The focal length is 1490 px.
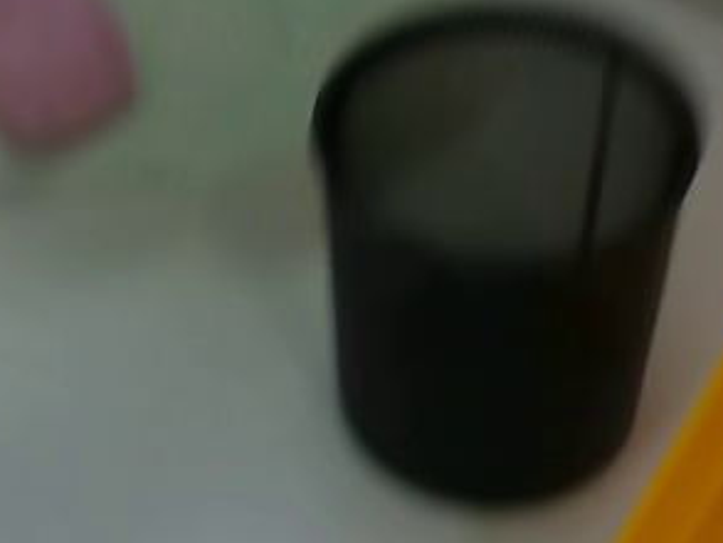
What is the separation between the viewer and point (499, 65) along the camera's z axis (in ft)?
1.16

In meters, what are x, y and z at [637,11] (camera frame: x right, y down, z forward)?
(0.090, -0.085, 0.501)

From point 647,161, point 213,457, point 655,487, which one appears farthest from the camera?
point 213,457

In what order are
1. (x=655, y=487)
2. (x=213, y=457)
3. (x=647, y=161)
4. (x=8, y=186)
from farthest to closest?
1. (x=8, y=186)
2. (x=213, y=457)
3. (x=647, y=161)
4. (x=655, y=487)

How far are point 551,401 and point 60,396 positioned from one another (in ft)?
0.46

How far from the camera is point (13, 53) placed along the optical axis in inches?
17.02

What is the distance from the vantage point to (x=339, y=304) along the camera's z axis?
35.2 centimetres

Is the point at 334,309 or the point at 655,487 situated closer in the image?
the point at 655,487

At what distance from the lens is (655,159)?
328 mm

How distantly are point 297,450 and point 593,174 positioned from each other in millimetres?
107

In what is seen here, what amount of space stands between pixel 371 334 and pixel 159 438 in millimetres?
84

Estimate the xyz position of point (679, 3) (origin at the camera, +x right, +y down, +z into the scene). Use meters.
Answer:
(0.104, -0.087, 0.502)

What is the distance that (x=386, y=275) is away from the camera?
31.9 cm

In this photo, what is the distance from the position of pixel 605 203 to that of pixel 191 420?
126mm

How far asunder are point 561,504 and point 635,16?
0.19 metres

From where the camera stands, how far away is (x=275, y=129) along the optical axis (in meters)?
0.46

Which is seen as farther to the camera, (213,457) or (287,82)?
(287,82)

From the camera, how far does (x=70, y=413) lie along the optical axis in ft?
1.32

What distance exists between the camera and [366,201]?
1.025 ft

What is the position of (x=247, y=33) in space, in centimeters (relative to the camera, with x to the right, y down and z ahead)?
(-3.7, -7.7, 49.0)

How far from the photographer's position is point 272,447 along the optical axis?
1.285 feet

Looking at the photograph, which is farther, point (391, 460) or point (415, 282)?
point (391, 460)

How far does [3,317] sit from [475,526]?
0.15 metres
